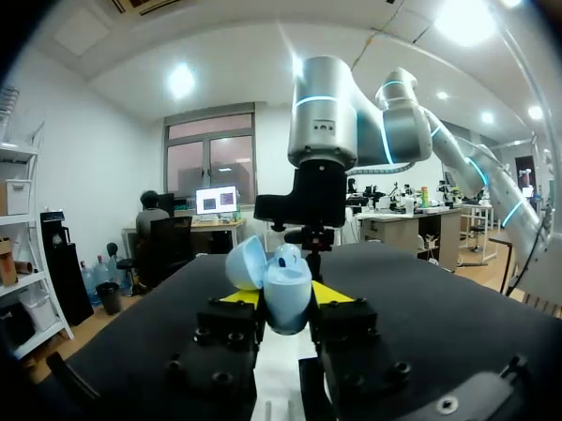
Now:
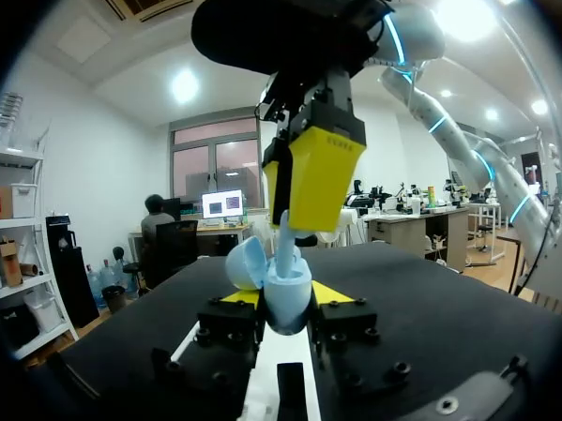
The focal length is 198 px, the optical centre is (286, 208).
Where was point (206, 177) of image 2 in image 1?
[200, 173]
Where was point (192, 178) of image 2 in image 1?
[185, 173]
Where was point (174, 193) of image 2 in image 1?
[167, 188]
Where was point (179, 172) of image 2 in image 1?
[172, 167]
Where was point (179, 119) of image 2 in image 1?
[174, 114]
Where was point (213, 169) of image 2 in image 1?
[207, 164]
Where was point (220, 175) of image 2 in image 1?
[214, 171]
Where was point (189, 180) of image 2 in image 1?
[182, 175]
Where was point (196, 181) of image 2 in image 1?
[189, 176]
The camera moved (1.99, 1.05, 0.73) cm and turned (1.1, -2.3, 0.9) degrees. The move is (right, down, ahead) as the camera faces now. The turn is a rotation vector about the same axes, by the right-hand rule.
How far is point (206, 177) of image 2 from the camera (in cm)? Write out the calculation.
Same point in image 1: (200, 173)
Lens distortion: too large to triangulate
Depth: about 291.0 cm
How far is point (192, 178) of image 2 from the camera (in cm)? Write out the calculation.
Same point in image 1: (185, 173)
Lens distortion: too large to triangulate
Depth: about 291.6 cm
